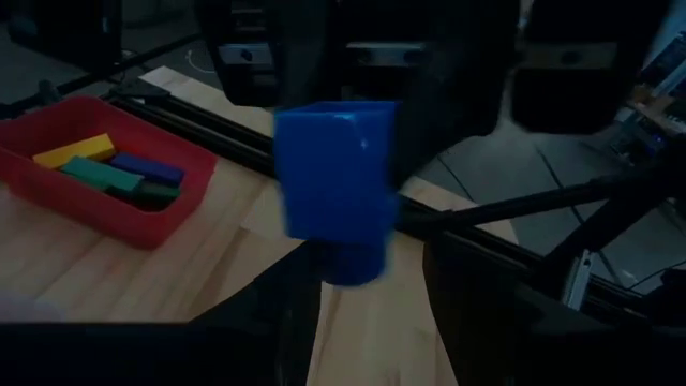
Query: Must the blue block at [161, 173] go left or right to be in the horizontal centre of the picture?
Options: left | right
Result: right
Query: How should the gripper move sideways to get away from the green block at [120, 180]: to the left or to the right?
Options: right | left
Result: right
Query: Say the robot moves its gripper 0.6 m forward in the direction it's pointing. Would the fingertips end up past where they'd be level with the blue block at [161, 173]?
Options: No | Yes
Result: Yes
